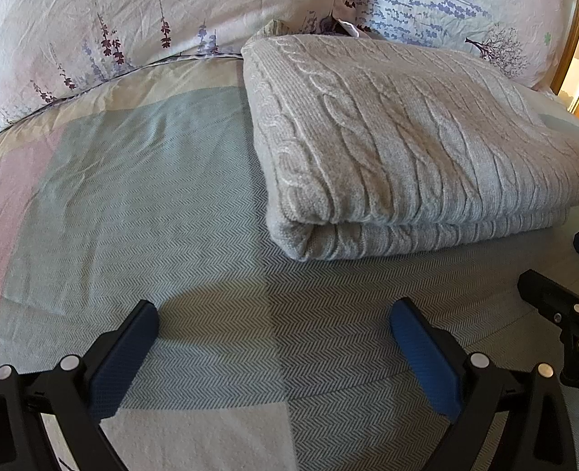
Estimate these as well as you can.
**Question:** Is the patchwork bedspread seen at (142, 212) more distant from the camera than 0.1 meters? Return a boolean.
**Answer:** true

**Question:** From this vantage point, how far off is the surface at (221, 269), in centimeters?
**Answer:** ~12.2 centimeters

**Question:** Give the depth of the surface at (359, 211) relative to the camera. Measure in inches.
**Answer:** ~3.9 inches

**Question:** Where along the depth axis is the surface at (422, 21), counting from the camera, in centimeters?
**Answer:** ~22.3 centimeters

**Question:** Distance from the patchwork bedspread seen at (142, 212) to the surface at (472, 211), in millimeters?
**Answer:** ~168 millimeters

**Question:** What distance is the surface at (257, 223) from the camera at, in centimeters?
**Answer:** ~13.6 centimeters

